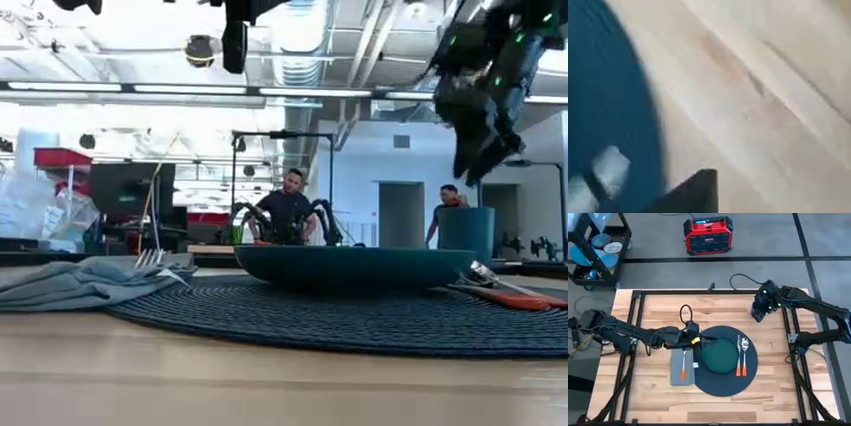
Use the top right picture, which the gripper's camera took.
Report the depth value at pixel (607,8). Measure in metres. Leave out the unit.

0.274

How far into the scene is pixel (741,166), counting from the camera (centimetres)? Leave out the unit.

24.8

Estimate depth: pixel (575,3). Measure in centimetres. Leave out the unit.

27.9

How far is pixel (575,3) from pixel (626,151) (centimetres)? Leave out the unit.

9.3

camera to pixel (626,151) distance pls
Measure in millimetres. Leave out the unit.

264

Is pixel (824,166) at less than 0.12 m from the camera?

No

